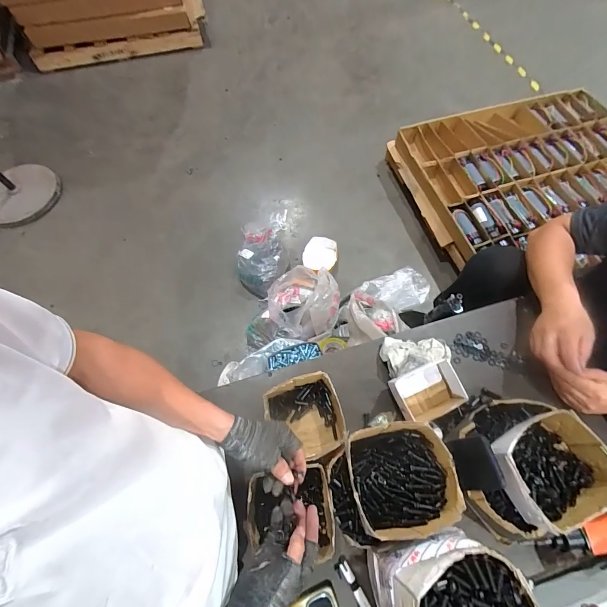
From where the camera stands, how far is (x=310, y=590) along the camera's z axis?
0.549 metres

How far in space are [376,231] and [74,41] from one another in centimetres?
201.4

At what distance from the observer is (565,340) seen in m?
0.625

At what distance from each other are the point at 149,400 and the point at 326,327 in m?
0.950

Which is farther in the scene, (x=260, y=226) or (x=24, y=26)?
(x=24, y=26)

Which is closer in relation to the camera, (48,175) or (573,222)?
(573,222)

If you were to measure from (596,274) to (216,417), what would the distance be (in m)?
0.894

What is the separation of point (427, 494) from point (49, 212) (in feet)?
6.500

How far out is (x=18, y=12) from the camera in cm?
172.7

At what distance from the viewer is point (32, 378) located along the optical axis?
262 mm

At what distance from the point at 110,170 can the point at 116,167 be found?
0.124ft

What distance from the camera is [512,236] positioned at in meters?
1.415

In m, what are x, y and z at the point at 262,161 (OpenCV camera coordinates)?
(-0.228, -0.799, 1.863)

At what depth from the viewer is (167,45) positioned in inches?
75.59

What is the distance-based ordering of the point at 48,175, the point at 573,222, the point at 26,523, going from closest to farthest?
1. the point at 26,523
2. the point at 573,222
3. the point at 48,175

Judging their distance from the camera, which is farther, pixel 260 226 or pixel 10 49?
pixel 10 49

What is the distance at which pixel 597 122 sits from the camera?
5.657 feet

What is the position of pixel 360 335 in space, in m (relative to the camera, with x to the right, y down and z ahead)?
(0.173, 0.097, 1.007)

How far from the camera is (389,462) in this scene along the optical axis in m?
0.547

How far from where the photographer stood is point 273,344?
43.73 inches

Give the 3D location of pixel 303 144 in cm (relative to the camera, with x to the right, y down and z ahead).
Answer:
(-0.1, -89.0, 185.1)

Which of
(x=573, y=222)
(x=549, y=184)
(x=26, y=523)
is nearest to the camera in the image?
(x=26, y=523)

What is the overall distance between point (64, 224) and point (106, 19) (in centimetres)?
119.2
